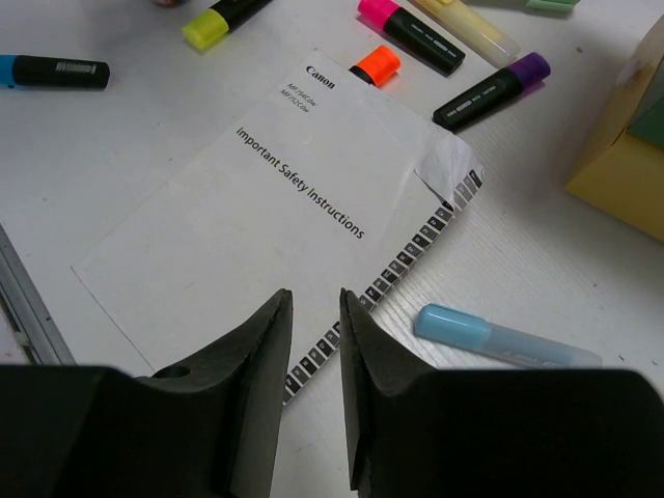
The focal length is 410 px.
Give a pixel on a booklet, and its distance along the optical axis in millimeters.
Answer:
(249, 218), 296 millimeters

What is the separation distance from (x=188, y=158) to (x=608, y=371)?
1.103 feet

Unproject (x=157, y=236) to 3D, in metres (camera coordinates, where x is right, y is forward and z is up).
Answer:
(-0.129, 0.299, 0.014)

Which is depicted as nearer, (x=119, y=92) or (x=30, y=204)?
(x=30, y=204)

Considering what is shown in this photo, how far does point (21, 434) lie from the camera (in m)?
0.030

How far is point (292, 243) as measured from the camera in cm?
28.6

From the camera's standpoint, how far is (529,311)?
28.5 cm

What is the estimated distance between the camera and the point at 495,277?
293 mm

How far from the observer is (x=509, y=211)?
0.309 metres

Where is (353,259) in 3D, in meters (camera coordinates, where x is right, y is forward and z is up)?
(0.014, 0.274, -0.003)

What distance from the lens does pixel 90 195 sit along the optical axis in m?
0.318

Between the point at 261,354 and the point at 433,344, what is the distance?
8.14 inches

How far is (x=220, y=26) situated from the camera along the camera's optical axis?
1.166ft

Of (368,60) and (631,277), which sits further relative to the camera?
(368,60)

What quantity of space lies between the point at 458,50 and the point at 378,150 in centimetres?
13.4

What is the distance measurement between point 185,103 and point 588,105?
1.122ft

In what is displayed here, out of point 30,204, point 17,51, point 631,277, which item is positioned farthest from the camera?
point 17,51

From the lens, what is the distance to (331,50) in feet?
1.182
